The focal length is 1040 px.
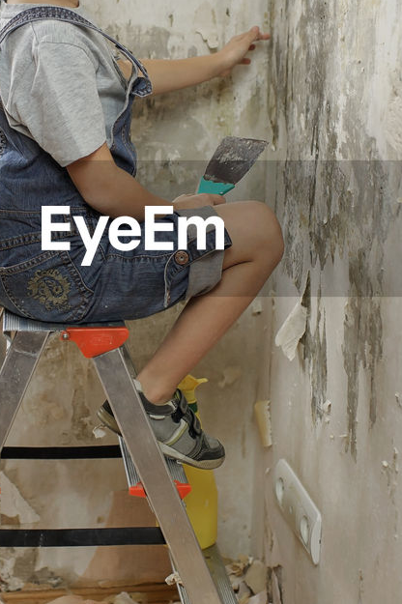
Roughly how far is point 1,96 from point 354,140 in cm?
46

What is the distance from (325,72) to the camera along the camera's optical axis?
1.47 meters

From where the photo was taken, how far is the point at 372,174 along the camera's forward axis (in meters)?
1.29

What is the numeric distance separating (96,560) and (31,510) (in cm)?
15

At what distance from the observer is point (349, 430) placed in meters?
1.41

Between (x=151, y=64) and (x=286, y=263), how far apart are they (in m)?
0.38

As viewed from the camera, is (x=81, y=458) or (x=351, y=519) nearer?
(x=351, y=519)

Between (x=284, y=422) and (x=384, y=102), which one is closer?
(x=384, y=102)

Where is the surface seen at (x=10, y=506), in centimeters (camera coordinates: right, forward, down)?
(-34, 184, 36)

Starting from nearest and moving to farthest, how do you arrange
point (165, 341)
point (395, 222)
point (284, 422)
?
point (395, 222) < point (165, 341) < point (284, 422)

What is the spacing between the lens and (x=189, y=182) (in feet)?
5.80

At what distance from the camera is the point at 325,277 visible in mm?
1494

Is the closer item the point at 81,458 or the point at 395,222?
the point at 395,222

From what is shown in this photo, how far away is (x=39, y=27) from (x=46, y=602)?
1.06 meters

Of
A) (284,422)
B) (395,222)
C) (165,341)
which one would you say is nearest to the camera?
(395,222)

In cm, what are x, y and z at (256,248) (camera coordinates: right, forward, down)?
(7, 142, -7)

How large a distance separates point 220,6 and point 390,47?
0.56 metres

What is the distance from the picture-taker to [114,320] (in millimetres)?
1412

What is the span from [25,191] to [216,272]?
0.92 ft

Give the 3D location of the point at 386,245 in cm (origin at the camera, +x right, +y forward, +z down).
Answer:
(22, 125, -7)

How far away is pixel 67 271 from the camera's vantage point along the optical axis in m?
1.36

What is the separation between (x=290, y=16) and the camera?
1623 millimetres

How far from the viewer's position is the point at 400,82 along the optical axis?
3.91 feet
